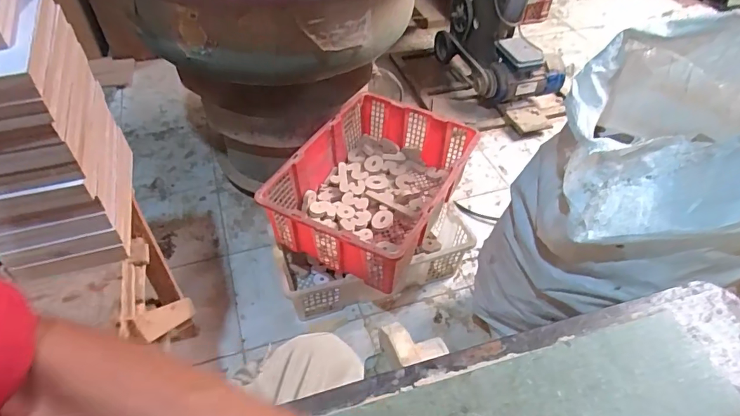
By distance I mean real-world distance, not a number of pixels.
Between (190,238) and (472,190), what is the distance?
2.853 ft

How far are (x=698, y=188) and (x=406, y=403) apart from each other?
21.41 inches

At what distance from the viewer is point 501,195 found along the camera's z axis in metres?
1.447

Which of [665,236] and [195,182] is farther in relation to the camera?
[195,182]

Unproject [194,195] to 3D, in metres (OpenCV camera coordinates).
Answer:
(-0.552, -0.039, 1.447)

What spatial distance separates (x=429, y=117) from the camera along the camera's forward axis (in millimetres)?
1216

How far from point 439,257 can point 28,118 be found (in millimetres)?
862

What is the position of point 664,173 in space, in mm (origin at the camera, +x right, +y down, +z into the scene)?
(436, -51, 681)

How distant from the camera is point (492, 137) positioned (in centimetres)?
164.3

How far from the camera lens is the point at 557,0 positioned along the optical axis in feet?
7.842

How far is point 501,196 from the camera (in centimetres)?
144.7

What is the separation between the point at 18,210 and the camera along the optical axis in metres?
0.559

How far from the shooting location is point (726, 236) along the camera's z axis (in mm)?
632

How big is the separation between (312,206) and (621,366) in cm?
85.0

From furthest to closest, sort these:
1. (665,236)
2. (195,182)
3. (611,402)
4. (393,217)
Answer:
(195,182)
(393,217)
(665,236)
(611,402)

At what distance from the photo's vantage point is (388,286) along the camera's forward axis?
93.8cm

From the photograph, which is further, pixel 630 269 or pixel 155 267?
pixel 155 267

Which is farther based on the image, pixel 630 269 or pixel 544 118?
pixel 544 118

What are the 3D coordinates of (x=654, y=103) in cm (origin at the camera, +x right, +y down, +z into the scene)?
(51.4, -18.9, 83.3)

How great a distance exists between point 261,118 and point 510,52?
943mm

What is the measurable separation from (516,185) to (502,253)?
5.72 inches

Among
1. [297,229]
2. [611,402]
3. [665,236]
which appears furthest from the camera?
[297,229]

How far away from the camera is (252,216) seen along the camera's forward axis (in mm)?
1381
